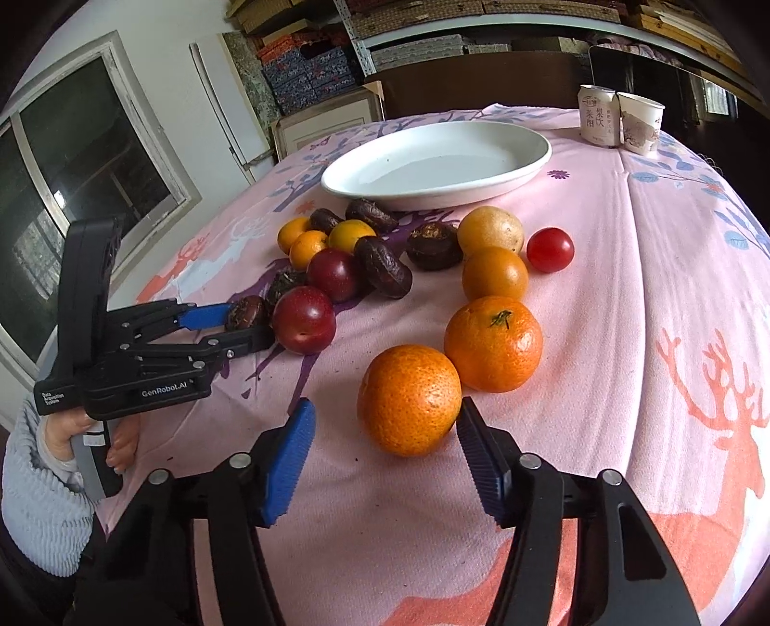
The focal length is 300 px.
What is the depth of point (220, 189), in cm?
116.1
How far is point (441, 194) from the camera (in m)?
0.201
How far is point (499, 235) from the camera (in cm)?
15.9
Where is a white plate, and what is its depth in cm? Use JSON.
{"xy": [447, 163], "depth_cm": 30.5}
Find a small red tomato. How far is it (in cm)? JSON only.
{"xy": [549, 248], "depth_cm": 15.5}
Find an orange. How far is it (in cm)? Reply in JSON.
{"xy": [410, 394], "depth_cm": 10.3}
